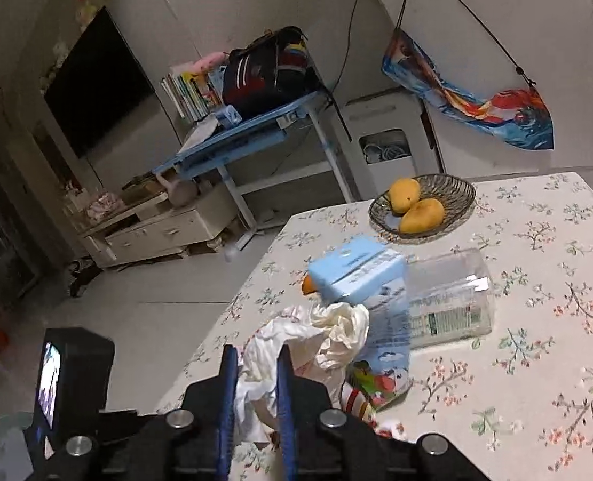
**Question:** From the camera, how far is point (347, 89) (m)? Digits only.
**Answer:** 1.36

**Question:** Work out which of point (349, 179) and point (170, 380) is closer to the camera.
**Answer:** point (170, 380)

**Question:** distance from point (347, 89) to point (79, 203) (m)? Digits only.
**Answer:** 2.50

